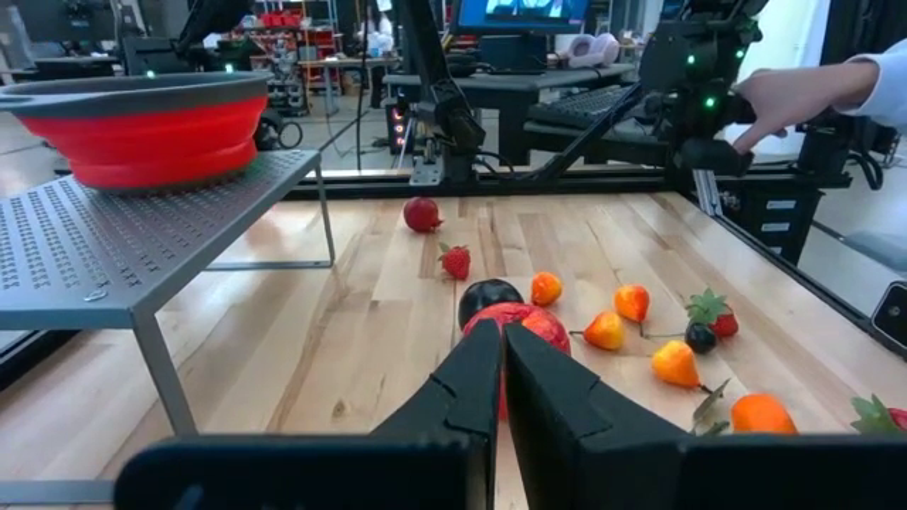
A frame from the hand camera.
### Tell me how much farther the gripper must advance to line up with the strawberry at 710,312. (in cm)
Approximately 29.2 cm

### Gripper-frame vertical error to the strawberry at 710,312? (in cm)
13.8 cm down

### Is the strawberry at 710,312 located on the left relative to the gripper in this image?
No

